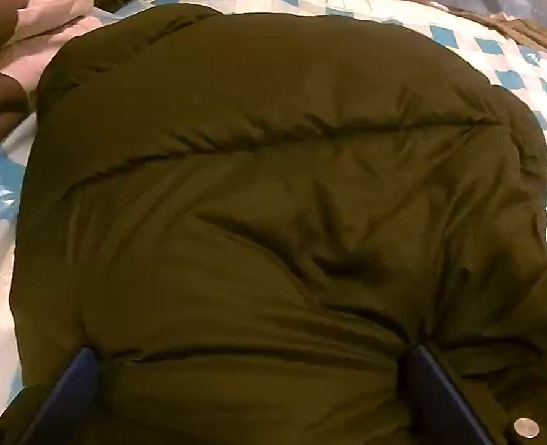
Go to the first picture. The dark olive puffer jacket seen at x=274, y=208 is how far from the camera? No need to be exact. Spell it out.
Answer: eleven centimetres
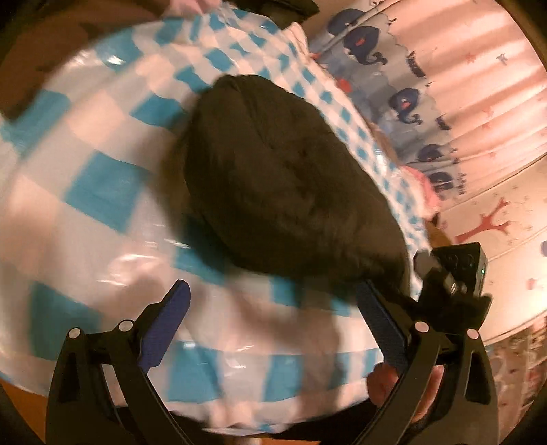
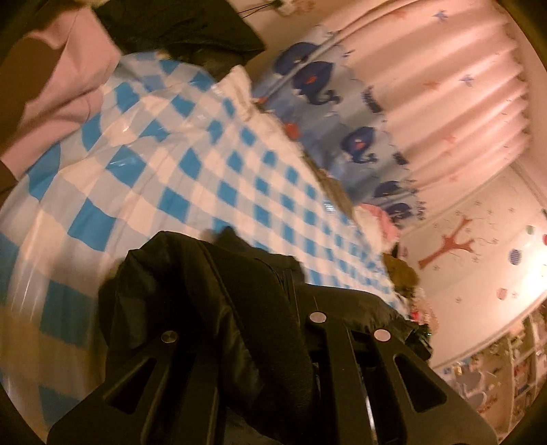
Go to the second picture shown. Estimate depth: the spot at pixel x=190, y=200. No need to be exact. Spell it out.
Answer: nineteen centimetres
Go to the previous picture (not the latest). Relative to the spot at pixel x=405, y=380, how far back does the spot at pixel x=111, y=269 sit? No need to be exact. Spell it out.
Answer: eight centimetres
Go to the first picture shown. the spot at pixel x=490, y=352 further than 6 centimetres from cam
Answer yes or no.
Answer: yes
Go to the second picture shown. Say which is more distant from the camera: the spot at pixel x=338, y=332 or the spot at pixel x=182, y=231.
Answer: the spot at pixel x=338, y=332
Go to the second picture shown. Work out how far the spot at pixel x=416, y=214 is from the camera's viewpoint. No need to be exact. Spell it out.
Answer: ninety-seven centimetres
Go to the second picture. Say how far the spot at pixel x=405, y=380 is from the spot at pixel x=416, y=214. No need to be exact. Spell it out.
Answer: one hundred twenty centimetres
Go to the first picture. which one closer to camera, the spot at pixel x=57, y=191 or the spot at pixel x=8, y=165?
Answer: the spot at pixel x=57, y=191
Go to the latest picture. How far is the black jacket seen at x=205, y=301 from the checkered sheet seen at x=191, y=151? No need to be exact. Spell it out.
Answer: forty-one centimetres
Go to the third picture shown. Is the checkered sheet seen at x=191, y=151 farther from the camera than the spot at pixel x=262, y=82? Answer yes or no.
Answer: no
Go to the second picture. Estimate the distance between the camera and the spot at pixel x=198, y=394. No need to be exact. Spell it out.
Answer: thirteen centimetres
